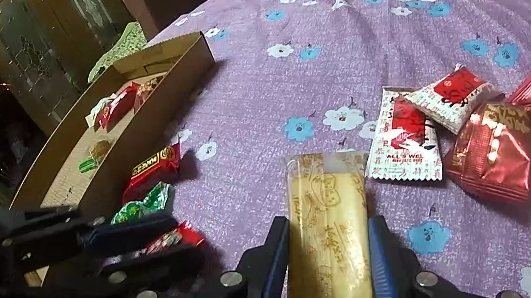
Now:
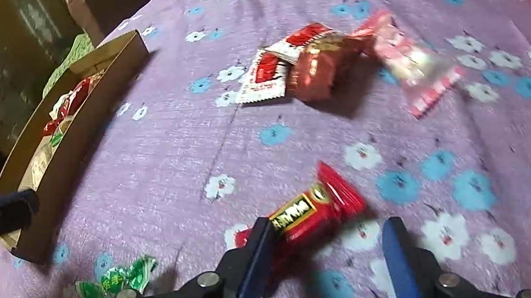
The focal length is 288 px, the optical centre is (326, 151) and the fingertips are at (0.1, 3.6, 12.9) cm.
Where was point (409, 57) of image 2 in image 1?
out of view
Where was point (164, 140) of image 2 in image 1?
[248, 207]
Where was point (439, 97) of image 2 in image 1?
out of view
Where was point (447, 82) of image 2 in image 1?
out of view
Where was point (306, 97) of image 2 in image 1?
[475, 188]
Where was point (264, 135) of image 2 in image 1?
[413, 235]
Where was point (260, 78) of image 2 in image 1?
[399, 142]
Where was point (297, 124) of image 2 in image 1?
[459, 225]
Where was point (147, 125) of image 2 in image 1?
[218, 174]
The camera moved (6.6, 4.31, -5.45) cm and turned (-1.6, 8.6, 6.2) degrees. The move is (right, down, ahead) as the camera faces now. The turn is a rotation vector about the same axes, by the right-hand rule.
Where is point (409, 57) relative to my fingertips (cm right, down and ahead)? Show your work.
Match in image 1: out of view, so can't triangulate
Estimated depth ≈ 17.4 cm
Right of the camera ≈ 5.4 cm
Down from the camera ≈ -6.1 cm
Offset = (right, down, depth) − fingertips = (5.4, -6.1, 17.4) − (0.1, 3.6, 12.9) = (5.3, -9.7, 4.5) cm
Between the fingers? no
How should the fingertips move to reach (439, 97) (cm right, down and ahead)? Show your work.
Match in image 1: out of view, so can't triangulate
Estimated depth ≈ 16.2 cm
Right of the camera ≈ 6.8 cm
Down from the camera ≈ -3.2 cm
Offset = (right, down, depth) − fingertips = (6.8, -3.2, 16.2) − (0.1, 3.6, 12.9) = (6.7, -6.8, 3.3) cm
Between the fingers? no
